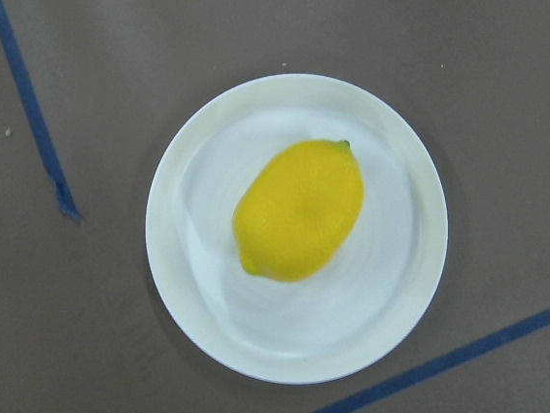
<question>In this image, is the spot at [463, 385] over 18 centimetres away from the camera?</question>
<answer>Yes.</answer>
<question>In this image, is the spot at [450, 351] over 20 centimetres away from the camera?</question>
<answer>Yes.</answer>
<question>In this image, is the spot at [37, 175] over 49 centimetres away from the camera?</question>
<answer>No.</answer>
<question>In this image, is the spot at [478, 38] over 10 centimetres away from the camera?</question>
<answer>Yes.</answer>
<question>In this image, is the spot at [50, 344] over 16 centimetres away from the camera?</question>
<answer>Yes.</answer>
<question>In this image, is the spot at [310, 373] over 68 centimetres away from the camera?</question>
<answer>No.</answer>
